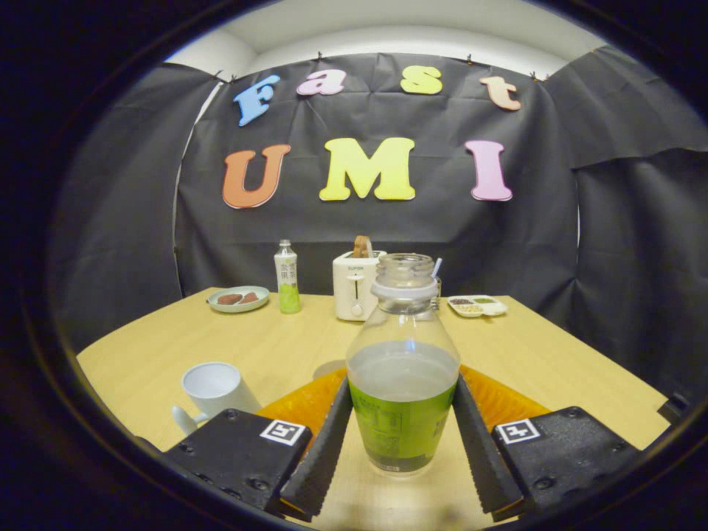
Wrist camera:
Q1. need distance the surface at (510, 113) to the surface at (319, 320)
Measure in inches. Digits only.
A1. 46.8

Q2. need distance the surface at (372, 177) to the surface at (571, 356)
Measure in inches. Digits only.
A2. 32.9

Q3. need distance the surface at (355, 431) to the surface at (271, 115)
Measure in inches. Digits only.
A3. 48.9

